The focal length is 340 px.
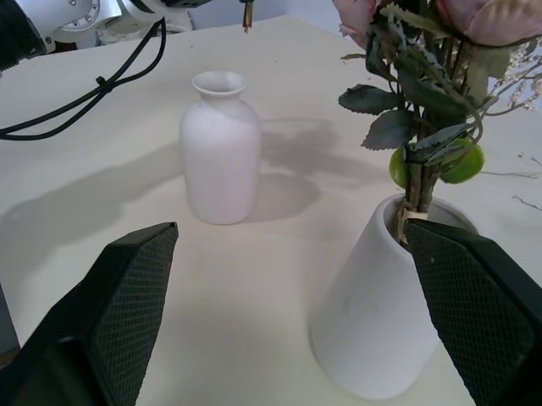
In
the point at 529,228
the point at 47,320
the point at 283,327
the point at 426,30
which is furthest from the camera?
the point at 529,228

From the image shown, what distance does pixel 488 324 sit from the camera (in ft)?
0.211

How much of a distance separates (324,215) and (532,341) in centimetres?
30.7

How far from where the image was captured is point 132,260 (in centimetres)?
6.9

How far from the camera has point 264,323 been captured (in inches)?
10.49

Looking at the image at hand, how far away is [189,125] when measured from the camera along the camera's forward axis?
0.285 m

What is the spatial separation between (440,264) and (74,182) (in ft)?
1.278

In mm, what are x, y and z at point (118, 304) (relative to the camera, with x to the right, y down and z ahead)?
(-27, 19, 62)

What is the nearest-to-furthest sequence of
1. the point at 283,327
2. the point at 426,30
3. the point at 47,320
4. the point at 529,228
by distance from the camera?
the point at 47,320
the point at 426,30
the point at 283,327
the point at 529,228

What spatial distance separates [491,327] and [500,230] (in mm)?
368

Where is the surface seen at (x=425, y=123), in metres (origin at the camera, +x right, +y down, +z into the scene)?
(0.080, -0.039, 0.167)

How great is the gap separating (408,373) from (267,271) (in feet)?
0.451

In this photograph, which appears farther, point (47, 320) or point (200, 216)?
point (200, 216)

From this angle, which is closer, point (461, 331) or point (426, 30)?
point (461, 331)

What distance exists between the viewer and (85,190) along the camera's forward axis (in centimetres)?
36.4

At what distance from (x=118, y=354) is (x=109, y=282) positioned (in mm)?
14

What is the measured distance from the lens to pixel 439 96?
143mm

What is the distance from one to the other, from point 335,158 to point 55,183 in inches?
13.16

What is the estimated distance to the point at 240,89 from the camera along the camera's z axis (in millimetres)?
274

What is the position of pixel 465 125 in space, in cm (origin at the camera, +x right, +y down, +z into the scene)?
(8.2, -3.1, 13.6)

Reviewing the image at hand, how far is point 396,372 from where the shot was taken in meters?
0.210

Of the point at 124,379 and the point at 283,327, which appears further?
the point at 283,327

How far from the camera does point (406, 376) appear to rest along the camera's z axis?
21.4cm
